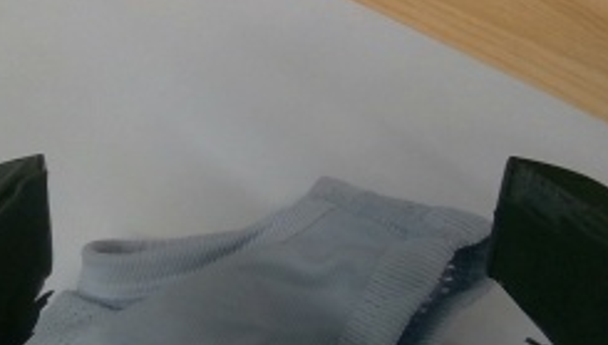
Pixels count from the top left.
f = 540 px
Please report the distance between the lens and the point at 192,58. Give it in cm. It's roughly 24.2 cm from the lens.
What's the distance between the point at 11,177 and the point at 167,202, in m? ~0.130 m
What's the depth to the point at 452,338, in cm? About 18.1 cm.
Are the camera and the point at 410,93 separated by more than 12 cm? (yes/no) yes
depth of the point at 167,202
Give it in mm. I'd say 208 mm.
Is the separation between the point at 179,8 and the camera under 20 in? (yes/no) yes
